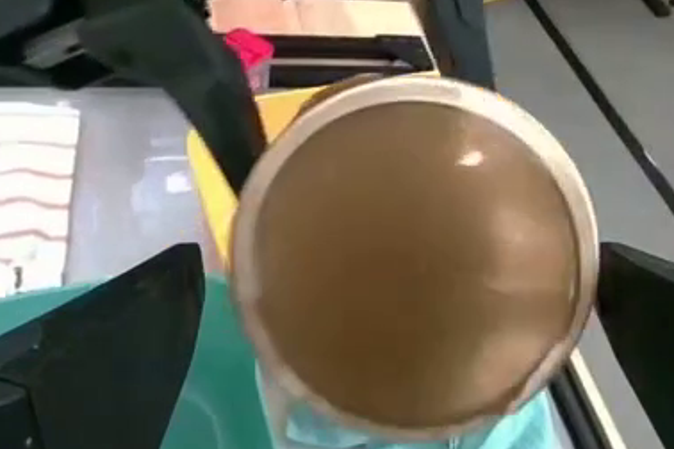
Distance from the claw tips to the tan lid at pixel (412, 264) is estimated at 1.1 centimeters.
